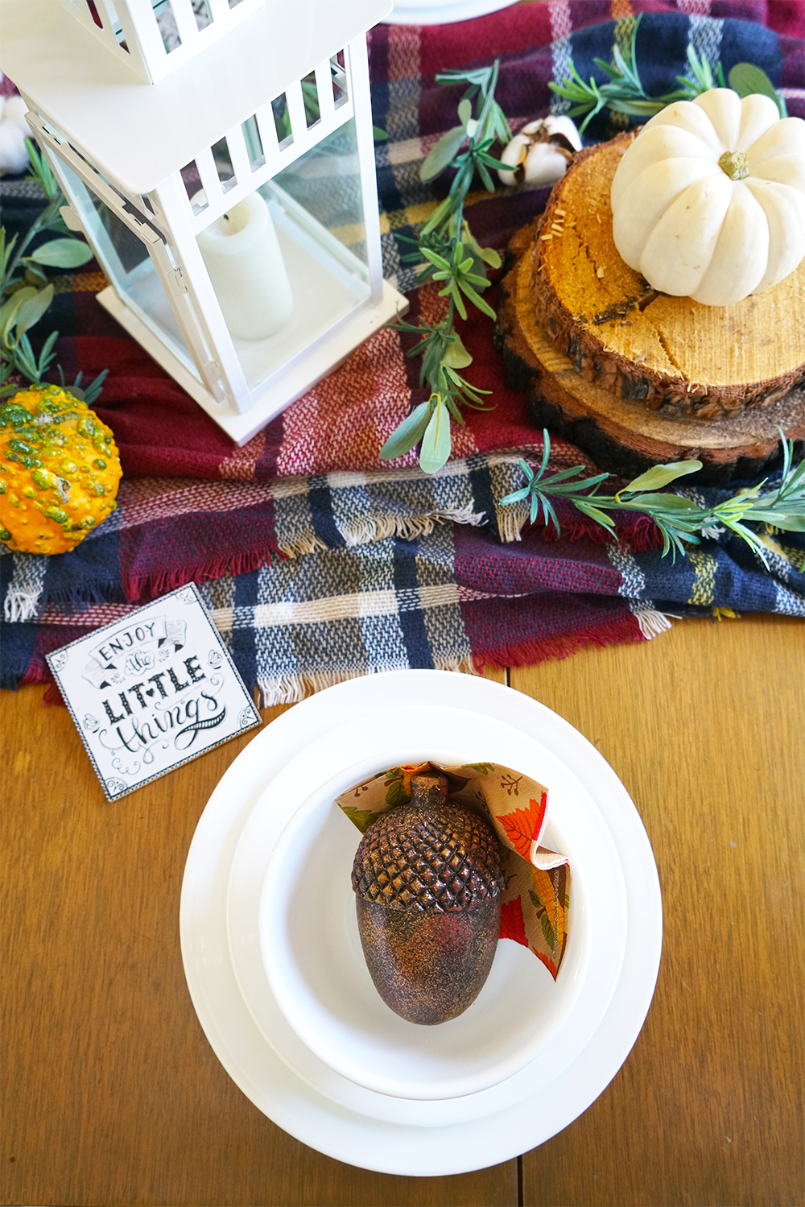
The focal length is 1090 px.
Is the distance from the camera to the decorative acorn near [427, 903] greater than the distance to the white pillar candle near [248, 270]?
No.

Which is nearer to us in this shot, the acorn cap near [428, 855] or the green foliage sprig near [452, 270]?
acorn cap

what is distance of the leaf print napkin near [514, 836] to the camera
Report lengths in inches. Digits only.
21.8

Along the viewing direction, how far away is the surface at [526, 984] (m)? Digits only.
0.593

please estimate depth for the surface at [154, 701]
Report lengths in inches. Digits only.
28.9

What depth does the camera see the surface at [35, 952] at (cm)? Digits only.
70.0

